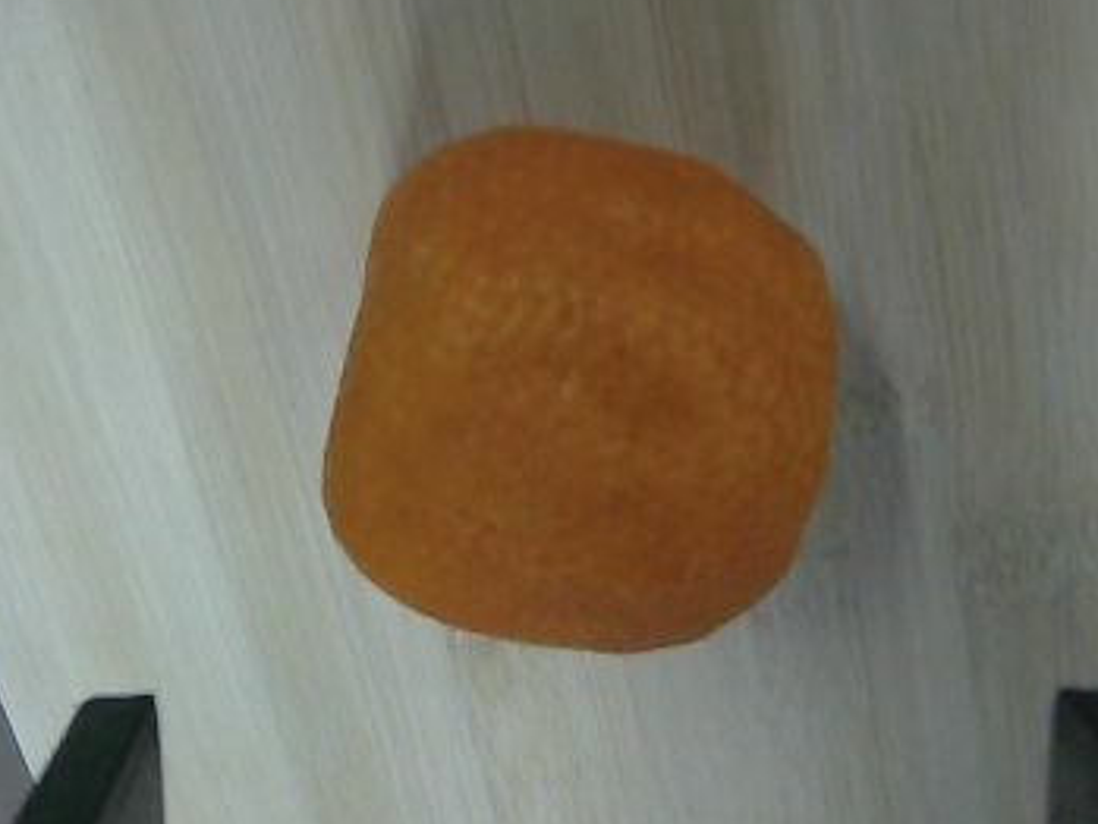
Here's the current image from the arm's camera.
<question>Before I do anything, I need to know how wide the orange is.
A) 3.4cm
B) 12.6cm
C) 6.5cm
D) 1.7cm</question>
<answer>C)</answer>
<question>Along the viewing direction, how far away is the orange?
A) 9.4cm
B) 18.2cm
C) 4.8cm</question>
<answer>B)</answer>
